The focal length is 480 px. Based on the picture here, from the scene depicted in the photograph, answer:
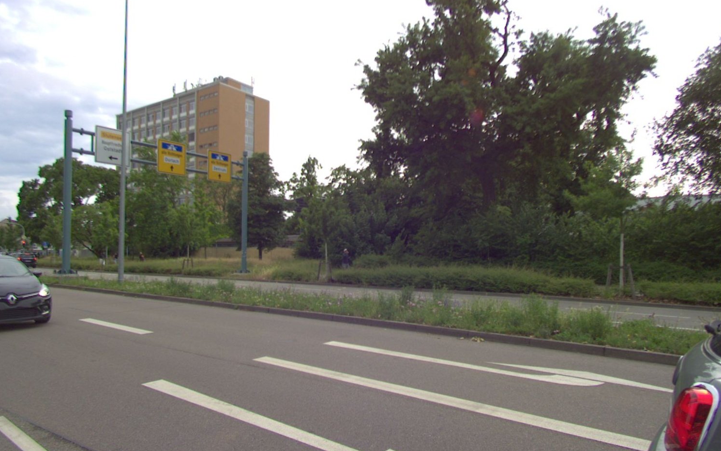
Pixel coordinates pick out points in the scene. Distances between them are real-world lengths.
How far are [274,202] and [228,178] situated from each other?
17274 millimetres

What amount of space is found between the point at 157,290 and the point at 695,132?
75.9ft

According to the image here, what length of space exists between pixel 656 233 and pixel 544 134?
22.1 feet

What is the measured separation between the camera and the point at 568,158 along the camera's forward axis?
27648 mm

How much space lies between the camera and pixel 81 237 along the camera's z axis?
69.0 meters

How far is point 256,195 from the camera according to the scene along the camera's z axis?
47477 millimetres

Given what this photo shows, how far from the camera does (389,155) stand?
108 feet

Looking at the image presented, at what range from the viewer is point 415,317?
9073 mm

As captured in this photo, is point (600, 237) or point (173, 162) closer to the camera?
point (600, 237)

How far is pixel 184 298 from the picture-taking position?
1382 cm

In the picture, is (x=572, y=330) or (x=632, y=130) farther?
(x=632, y=130)

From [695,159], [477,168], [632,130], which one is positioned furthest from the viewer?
[477,168]

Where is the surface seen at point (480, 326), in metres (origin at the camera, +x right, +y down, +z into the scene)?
(2.02, 1.66, 8.20)

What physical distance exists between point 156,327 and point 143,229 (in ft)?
169

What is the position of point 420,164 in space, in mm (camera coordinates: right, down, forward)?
(3381, -3348, 27732)

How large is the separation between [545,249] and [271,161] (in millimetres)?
31116

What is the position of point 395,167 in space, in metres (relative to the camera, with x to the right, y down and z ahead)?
(2.19, -3.61, 31.17)

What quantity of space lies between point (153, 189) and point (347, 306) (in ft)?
187

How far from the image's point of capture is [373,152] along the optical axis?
101 ft

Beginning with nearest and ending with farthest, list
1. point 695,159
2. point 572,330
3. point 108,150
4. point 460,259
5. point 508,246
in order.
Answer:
point 572,330 → point 695,159 → point 108,150 → point 508,246 → point 460,259

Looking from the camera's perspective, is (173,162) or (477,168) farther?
(477,168)

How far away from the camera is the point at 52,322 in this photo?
10.2 metres

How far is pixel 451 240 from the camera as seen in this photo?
28454 millimetres
